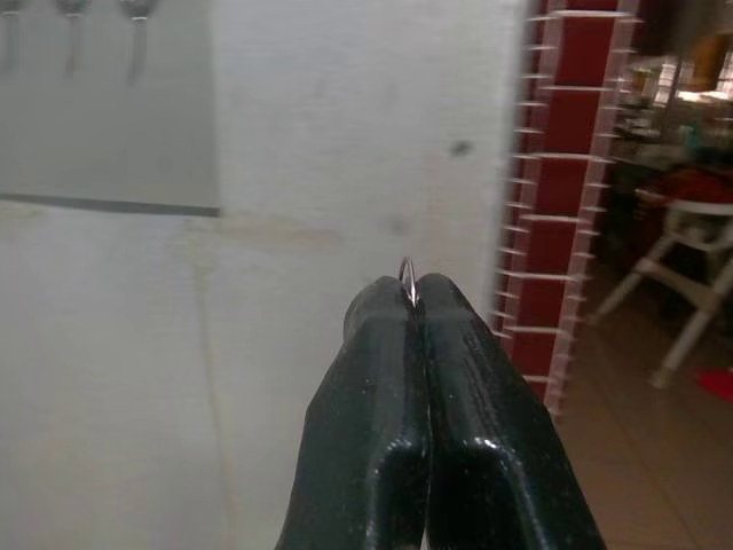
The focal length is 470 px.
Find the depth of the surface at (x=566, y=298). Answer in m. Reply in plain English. In this image, the depth of the surface at (x=566, y=298) is roughly 0.401 m.
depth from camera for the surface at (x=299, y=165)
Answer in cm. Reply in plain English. Measured from the camera, the surface at (x=299, y=165) is 40.4 cm away.
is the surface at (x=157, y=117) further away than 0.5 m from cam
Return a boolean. False
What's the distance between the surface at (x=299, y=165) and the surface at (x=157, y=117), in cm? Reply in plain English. The straight-line distance between the surface at (x=299, y=165) and the surface at (x=157, y=117) is 13.2 cm.
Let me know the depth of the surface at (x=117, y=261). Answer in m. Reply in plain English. The surface at (x=117, y=261) has a depth from the camera of 0.471 m.
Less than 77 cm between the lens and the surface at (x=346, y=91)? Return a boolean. True
